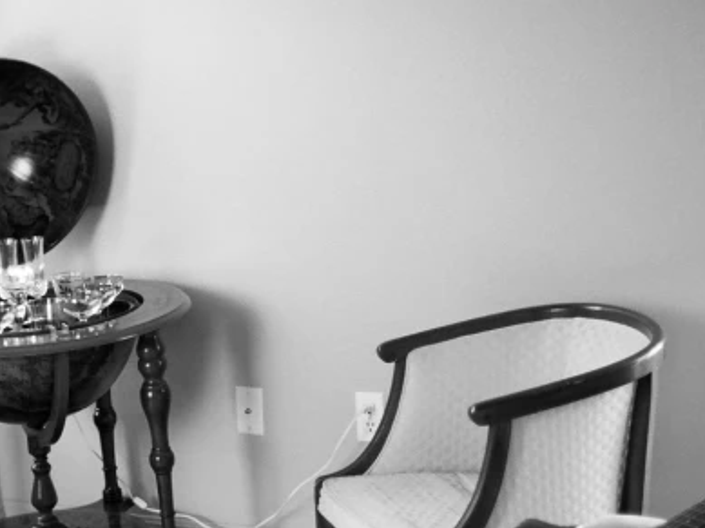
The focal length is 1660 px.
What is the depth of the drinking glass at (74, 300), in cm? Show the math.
Edges: (78, 273), (78, 322)
Real size: about 11.4 cm
Size in the image = 322 - 273 = 49 px
Distance = focal length * real size / size in the image = 1660 * 11.4 / 49 = 386.2 cm
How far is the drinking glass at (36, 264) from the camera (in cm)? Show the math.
Edges: (31, 236), (40, 299)
Real size: about 15.0 cm
Size in the image = sqrt((40 - 31)^2 + (299 - 236)^2) = 64 px
Distance = focal length * real size / size in the image = 1660 * 15.0 / 64 = 389.1 cm
